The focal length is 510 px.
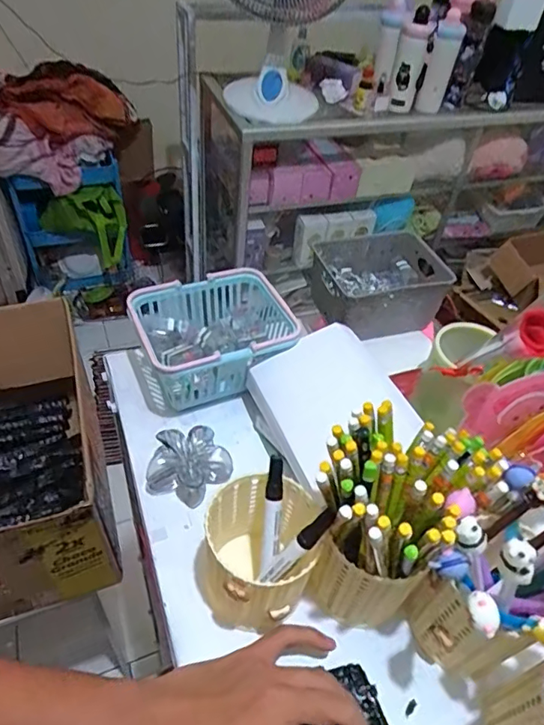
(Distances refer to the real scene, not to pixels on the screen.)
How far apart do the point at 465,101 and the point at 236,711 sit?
5.244 ft

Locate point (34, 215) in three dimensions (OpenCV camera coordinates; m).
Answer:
(-0.860, -0.532, 1.842)

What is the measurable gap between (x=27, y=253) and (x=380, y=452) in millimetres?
2017

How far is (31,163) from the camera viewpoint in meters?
1.62

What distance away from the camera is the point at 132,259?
2174mm

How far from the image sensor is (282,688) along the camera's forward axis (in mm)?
332

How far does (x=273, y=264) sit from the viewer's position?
5.313 feet

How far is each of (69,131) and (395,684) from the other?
1.69 meters

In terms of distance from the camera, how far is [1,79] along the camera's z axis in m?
1.46

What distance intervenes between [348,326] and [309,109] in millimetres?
1021

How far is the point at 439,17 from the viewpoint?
1.28 meters

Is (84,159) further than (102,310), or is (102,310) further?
(102,310)

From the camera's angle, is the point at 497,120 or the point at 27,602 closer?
the point at 27,602

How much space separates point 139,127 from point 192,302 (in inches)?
73.62

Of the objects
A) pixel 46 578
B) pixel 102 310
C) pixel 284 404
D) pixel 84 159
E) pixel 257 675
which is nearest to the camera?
pixel 257 675

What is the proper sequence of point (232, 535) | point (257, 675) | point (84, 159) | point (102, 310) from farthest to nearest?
point (102, 310) > point (84, 159) > point (232, 535) > point (257, 675)

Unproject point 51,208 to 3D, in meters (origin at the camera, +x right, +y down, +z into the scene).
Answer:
(-0.783, -0.547, 1.810)

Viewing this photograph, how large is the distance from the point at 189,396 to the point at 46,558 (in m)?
0.32

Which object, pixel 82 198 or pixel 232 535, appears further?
pixel 82 198

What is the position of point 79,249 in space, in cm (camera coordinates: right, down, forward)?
(-76.5, -45.2, 203.0)

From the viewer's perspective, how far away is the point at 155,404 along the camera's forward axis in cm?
55.4

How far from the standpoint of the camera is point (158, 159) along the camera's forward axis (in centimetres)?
255.0

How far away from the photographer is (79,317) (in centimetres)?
204.0
